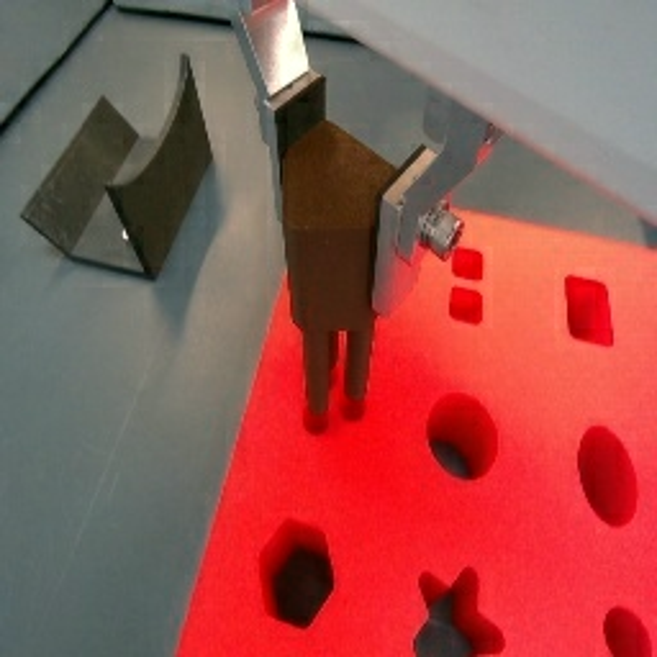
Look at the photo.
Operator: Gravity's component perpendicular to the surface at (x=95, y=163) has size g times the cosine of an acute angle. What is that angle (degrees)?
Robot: Roughly 54 deg.
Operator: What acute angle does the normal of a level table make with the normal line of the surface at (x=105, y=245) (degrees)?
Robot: Roughly 0 deg.
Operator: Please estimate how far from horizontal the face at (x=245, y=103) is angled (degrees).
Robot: Roughly 0 deg.
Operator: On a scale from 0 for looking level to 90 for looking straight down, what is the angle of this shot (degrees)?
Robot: Roughly 57 deg.
